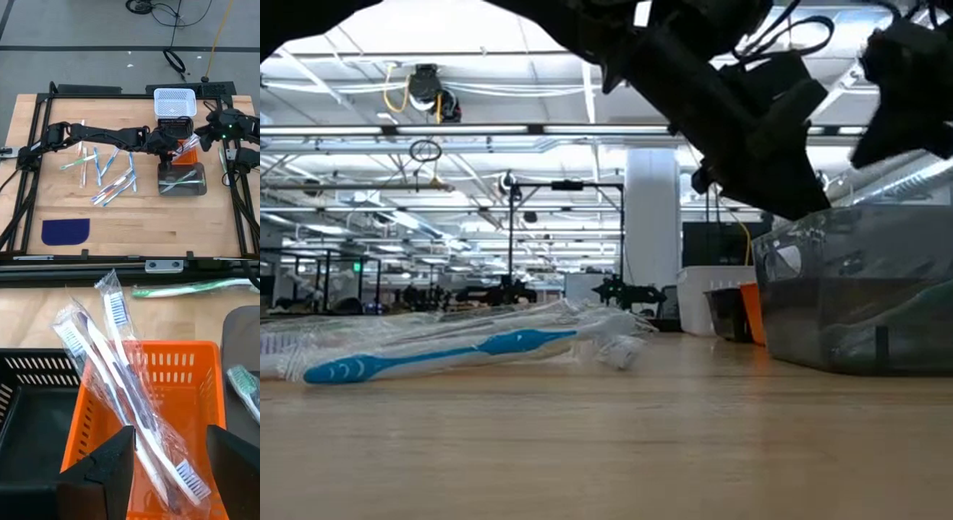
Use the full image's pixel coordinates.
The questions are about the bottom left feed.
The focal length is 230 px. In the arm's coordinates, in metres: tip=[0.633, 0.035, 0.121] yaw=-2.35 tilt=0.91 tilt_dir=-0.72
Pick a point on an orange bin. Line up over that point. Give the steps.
Orange bin: at (193, 368)
Spot straight below the gripper: (169, 472)
Offset right in the image ~ 0.027 m
Offset up in the image ~ 0.095 m
Image right, in the arm's axes = (cos(yaw), sin(yaw)) = (cos(-2.35), sin(-2.35)) = (-0.703, -0.711)
Image up, in the arm's axes = (-sin(yaw), cos(yaw)) = (0.711, -0.703)
Move = offset right * image right + offset up * image up = 0.027 * (-0.703, -0.711) + 0.095 * (0.711, -0.703) = (0.049, -0.086) m
Target = tip + move = (0.633, 0.035) + (0.049, -0.086) = (0.682, -0.051) m
Distance to move = sqrt(0.049**2 + (-0.086)**2) = 0.099 m
Already lined up (within 0.02 m)? 0.099 >= 0.02, so no
